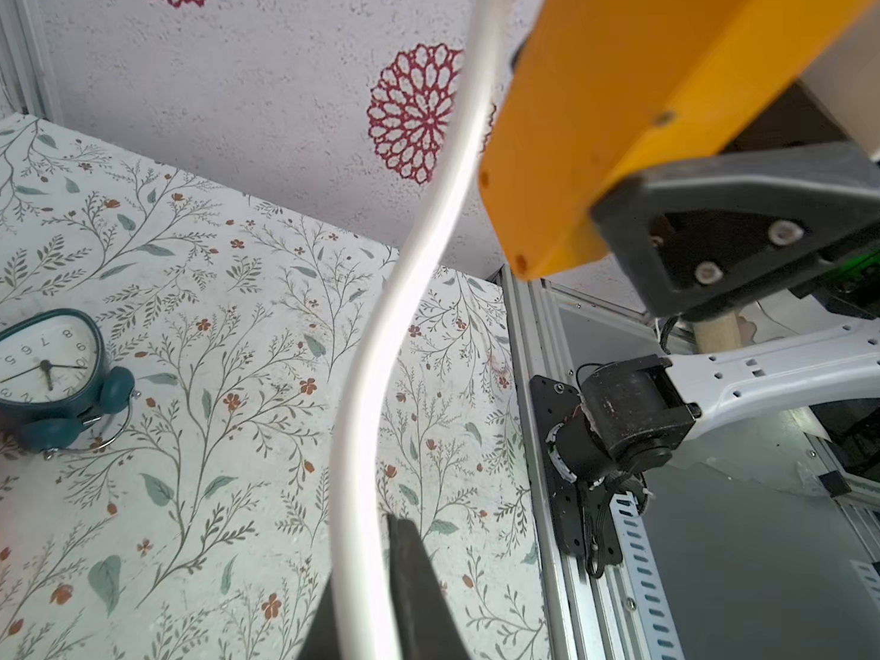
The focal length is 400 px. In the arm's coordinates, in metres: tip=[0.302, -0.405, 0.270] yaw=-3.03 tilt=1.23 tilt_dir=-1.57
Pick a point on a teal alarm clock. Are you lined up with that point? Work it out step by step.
Teal alarm clock: pixel (44, 375)
Spot straight below the gripper: (282, 653)
Error right in the picture ~ -0.201 m
Error up in the picture ~ 0.141 m
Picture right, in the arm's axes = (cos(yaw), sin(yaw)) = (cos(-3.03), sin(-3.03)) = (-0.994, -0.111)
Picture up, in the arm's axes = (-sin(yaw), cos(yaw)) = (0.111, -0.994)
Move = error right * picture right + error up * picture up = -0.201 * (-0.994, -0.111) + 0.141 * (0.111, -0.994) = (0.215, -0.118) m
Goal = tip + move = (0.302, -0.405) + (0.215, -0.118) = (0.517, -0.523) m
Length of the move = sqrt(0.215**2 + (-0.118)**2) = 0.245 m
Lined up (within 0.02 m)? 0.245 >= 0.02, so no
